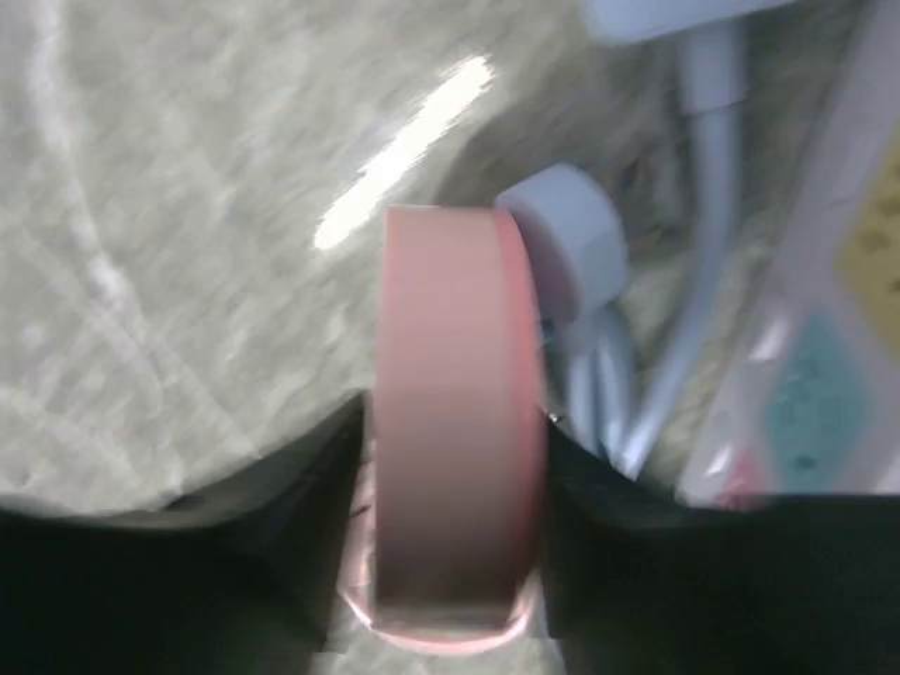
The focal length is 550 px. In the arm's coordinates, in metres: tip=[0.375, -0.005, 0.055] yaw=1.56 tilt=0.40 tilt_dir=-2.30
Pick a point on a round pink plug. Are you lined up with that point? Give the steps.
Round pink plug: pixel (450, 421)
Spot straight below the gripper: (487, 315)
Offset right in the picture ≈ 0.016 m, ignoring height (the point only appears left of the landing spot because of the viewpoint)
Offset up in the picture ≈ 0.028 m, ignoring height (the point only appears below the landing spot because of the viewpoint)
Picture right, in the arm's axes = (cos(yaw), sin(yaw)) = (cos(1.56), sin(1.56)) = (0.011, 1.000)
Picture up, in the arm's axes = (-sin(yaw), cos(yaw)) = (-1.000, 0.011)
Move = offset right × picture right + offset up × picture up = 0.016 × (0.011, 1.000) + 0.028 × (-1.000, 0.011) = (-0.028, 0.016) m
Target = tip + move = (0.375, -0.005) + (-0.028, 0.016) = (0.347, 0.011) m
Length of the move = √((-0.028)² + 0.016²) = 0.032 m
Lined up (within 0.02 m)? 0.032 ≥ 0.02, so no
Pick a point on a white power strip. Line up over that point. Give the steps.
White power strip: pixel (830, 352)
Spot straight below the gripper: (487, 315)
Offset right in the picture ≈ 0.102 m
Offset up in the picture ≈ 0.005 m, ignoring height (the point only appears below the landing spot because of the viewpoint)
Picture right, in the arm's axes = (cos(yaw), sin(yaw)) = (cos(1.56), sin(1.56)) = (0.011, 1.000)
Picture up, in the arm's axes = (-sin(yaw), cos(yaw)) = (-1.000, 0.011)
Move = offset right × picture right + offset up × picture up = 0.102 × (0.011, 1.000) + 0.005 × (-1.000, 0.011) = (-0.004, 0.102) m
Target = tip + move = (0.375, -0.005) + (-0.004, 0.102) = (0.371, 0.097) m
Length of the move = √((-0.004)² + 0.102²) = 0.102 m
Lined up already (within 0.02 m)? 0.102 ≥ 0.02, so no
